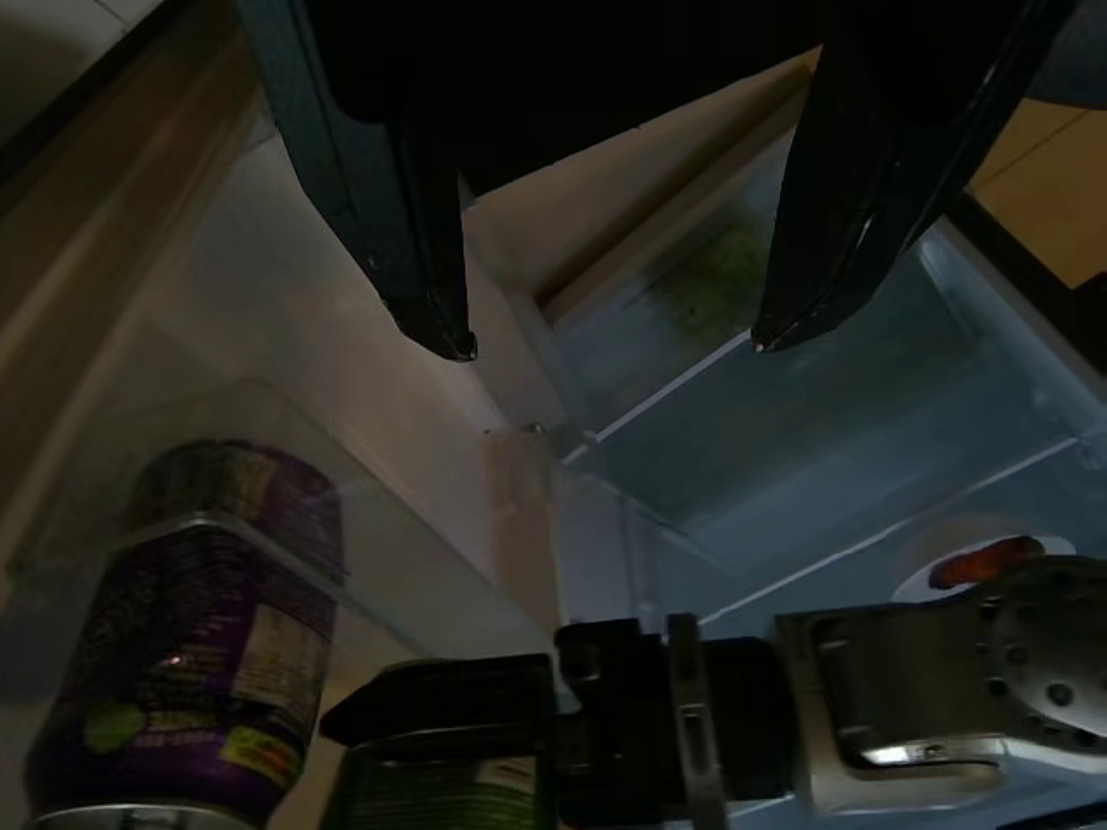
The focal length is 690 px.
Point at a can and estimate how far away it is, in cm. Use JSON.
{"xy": [179, 725], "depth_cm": 15.1}
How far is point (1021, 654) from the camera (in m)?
0.196
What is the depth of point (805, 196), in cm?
8.9
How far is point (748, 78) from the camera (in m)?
0.786
